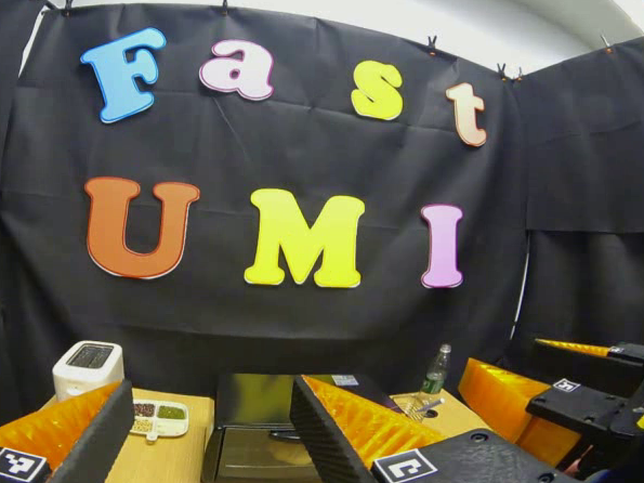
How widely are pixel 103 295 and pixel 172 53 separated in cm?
79.2

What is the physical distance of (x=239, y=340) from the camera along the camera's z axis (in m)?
0.870

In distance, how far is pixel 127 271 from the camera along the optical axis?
0.768 m

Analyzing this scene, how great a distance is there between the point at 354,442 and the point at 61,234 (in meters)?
0.888

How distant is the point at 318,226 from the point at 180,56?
0.678 meters

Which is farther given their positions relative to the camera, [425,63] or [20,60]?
[425,63]

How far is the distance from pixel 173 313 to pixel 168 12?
1.020 meters

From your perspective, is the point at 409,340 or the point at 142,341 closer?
the point at 142,341

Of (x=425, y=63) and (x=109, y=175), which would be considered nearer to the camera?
(x=109, y=175)

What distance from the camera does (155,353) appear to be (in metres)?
0.789

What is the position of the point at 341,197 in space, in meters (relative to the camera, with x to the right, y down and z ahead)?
(0.058, -0.139, 0.976)

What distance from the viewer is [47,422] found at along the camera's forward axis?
7.2 centimetres

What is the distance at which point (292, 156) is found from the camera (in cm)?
92.0

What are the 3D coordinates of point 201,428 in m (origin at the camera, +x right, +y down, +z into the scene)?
(-0.228, 0.466, 0.618)

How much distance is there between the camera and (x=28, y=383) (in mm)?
634

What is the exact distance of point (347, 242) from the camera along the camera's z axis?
3.239ft

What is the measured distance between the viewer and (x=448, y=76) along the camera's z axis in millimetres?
1082

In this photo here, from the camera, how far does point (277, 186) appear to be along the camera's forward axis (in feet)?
2.970

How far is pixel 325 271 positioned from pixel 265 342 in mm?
275

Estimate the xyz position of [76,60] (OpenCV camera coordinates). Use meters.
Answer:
(-0.650, -0.603, 0.667)

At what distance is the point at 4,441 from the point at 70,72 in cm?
104.9
